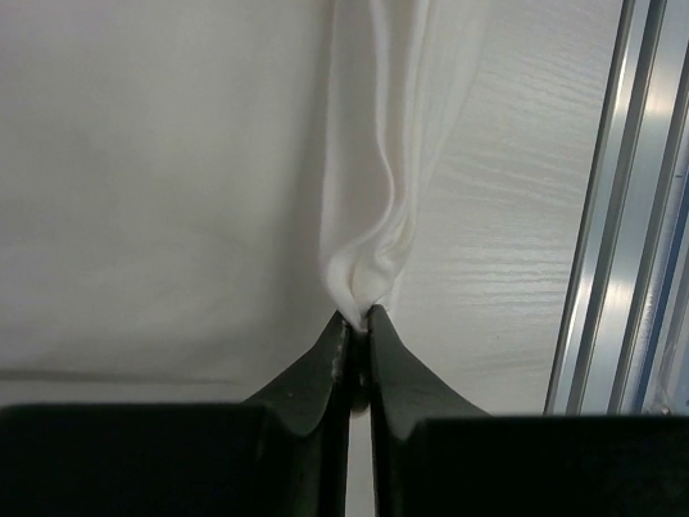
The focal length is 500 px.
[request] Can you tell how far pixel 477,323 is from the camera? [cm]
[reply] 19.7 cm.
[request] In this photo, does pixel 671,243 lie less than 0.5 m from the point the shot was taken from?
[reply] Yes.
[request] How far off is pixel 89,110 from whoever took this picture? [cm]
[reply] 12.7 cm.
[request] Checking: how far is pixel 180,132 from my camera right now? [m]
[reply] 0.137 m.
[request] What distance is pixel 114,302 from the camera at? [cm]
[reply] 13.9 cm.
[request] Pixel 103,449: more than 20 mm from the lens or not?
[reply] Yes.
